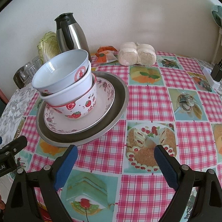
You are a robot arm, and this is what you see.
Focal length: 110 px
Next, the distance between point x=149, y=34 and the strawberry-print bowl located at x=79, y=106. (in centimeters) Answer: approx 52.4 cm
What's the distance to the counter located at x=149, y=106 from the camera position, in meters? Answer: Its depth is about 0.257 m.
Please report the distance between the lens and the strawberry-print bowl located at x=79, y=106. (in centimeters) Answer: The camera is 17.8 cm from the strawberry-print bowl located at x=79, y=106.
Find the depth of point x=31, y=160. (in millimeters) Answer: Close to 207 mm.
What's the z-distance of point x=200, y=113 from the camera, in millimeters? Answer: Estimated at 216 mm.
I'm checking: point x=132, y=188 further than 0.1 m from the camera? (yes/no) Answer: Yes.
